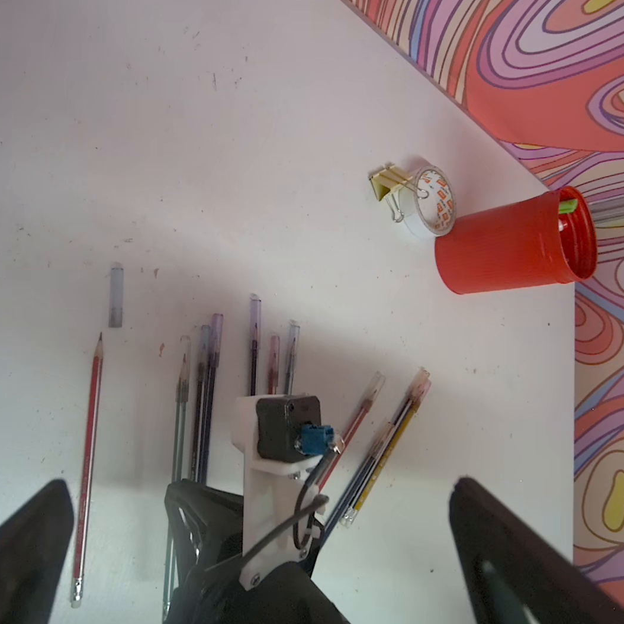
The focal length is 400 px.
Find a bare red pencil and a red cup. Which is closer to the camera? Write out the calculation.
Bare red pencil: pixel (98, 356), depth ≈ 31.8 cm
Red cup: pixel (504, 248), depth ≈ 48.9 cm
Compare the depths: 31.8 < 48.9
Answer: bare red pencil
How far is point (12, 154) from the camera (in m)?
0.308
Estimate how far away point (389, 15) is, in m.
0.574
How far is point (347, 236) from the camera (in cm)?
48.3
